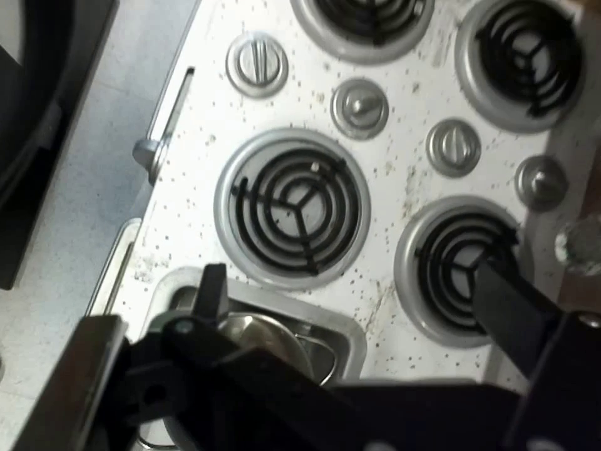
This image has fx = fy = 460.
Q1. Give the depth of the surface at column 67, row 156 relative to the camera. Answer in millimetres.
A1. 848 millimetres

Q2. How far off is the surface at column 400, row 165 from whoever took this picture (millimetres)?
A2. 410 millimetres

Q3. how far away is the surface at column 43, row 227 from the camera in this shot
Answer in millimetres.
A3. 837 millimetres

